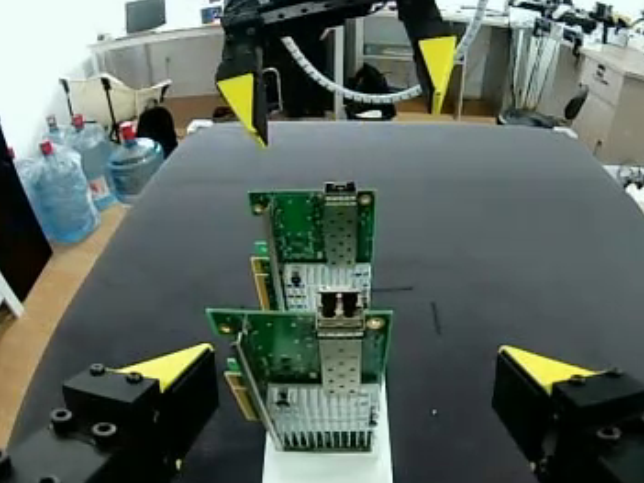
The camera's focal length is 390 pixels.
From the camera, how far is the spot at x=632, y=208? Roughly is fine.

41 cm.

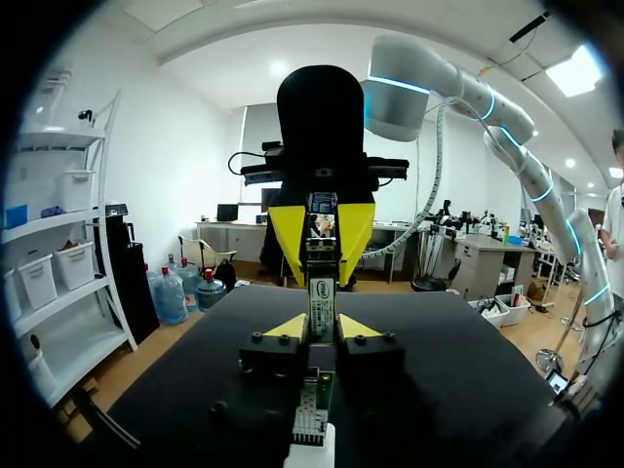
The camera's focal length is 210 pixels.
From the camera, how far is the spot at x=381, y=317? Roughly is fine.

44 cm.

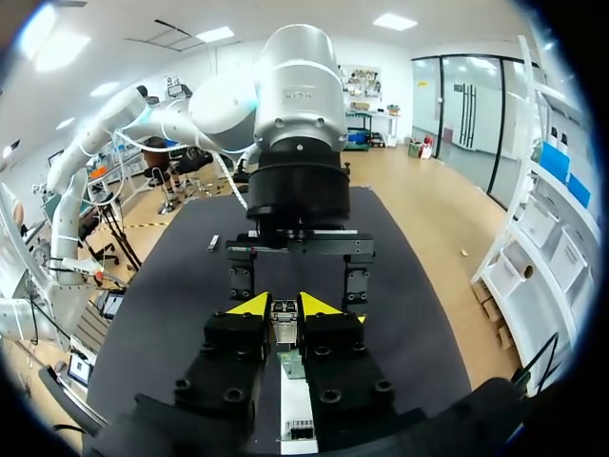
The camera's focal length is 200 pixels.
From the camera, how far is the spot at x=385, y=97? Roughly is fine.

310 cm.

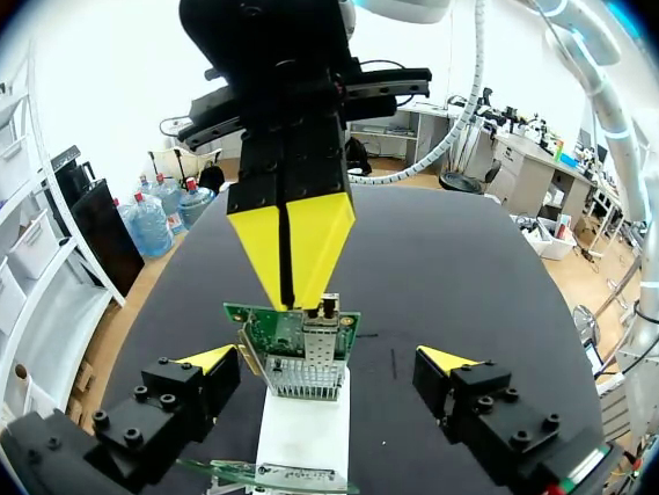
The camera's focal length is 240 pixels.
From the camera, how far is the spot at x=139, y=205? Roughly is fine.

128 cm.

